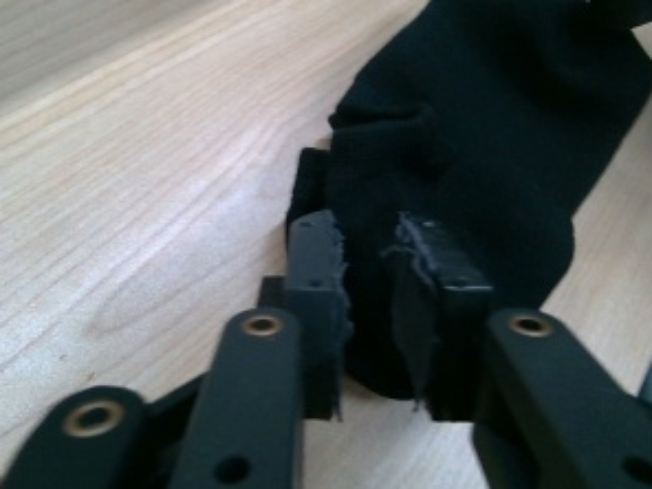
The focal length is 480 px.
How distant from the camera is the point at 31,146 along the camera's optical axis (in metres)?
0.124

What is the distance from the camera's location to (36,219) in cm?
11.7

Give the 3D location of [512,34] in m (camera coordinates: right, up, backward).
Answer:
(0.064, 0.072, -0.164)

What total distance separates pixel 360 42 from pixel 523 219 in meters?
0.090

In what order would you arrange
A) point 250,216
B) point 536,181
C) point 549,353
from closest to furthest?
point 549,353 → point 250,216 → point 536,181

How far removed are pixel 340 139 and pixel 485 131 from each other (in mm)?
57

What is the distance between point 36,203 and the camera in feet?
0.389

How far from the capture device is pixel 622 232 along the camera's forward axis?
0.600 feet

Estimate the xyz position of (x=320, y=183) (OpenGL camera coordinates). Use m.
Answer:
(-0.002, 0.017, -0.131)

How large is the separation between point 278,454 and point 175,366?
0.071 m

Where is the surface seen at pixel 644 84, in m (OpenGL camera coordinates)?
(0.113, 0.057, -0.171)

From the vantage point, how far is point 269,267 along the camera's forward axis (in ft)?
0.433

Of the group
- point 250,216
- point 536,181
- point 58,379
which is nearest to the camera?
point 58,379

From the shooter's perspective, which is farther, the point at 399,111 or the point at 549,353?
the point at 399,111

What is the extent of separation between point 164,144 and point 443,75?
93 mm

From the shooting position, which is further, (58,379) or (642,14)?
(642,14)

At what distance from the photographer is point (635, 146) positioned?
0.209m

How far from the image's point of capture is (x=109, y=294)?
116mm

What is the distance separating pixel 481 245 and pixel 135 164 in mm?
100

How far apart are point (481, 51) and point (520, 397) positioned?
5.53 inches

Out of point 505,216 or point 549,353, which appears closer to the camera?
point 549,353

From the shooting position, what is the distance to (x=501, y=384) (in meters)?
0.065

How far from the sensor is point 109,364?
110 mm
